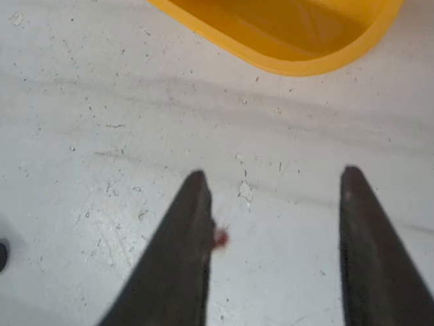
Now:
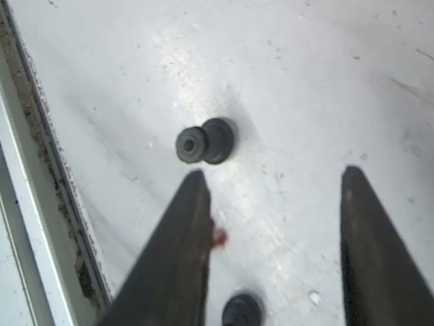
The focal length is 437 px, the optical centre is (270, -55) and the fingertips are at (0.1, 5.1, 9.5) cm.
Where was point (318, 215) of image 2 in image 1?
[68, 272]
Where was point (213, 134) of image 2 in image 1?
out of view
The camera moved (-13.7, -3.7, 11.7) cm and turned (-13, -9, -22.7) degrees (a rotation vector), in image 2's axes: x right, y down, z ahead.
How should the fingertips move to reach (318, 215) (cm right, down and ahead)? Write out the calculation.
Same point in image 1: (68, 272)
Lens distortion: small
Corrected for the turn = (68, 272) rotated by (13, 9, 22.7) degrees = (88, 54)
Shift in x = 88 - 318 = -230 px
Pixels from centre = 88 - 270 = -182 px
Depth = (focal length * move right - pixels from centre * move ahead) / shift = (437 * (-13.7) - (-182) * 11.7) / (-230) = (-5986.9 - (-2129.4)) / (-230) = -3857.5 / (-230) = 16.8 cm
Right of the camera: about 1.9 cm
Down from the camera: about 9.7 cm
From the fingertips = (right, down, depth) - fingertips = (1.9, 9.7, 16.8) - (0.1, 5.1, 9.5) = (1.8, 4.6, 7.3) cm
Would closing now pinch that exact spot? no
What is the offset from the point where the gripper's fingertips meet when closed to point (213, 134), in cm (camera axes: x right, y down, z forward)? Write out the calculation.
Same point in image 1: out of view, so can't triangulate
Depth: about 18.1 cm
Right of the camera: about -2.4 cm
Down from the camera: about 7.3 cm
From the fingertips = (right, down, depth) - fingertips = (-2.4, 7.3, 18.1) - (0.1, 5.1, 9.5) = (-2.5, 2.2, 8.6) cm
Would closing now pinch that exact spot? no
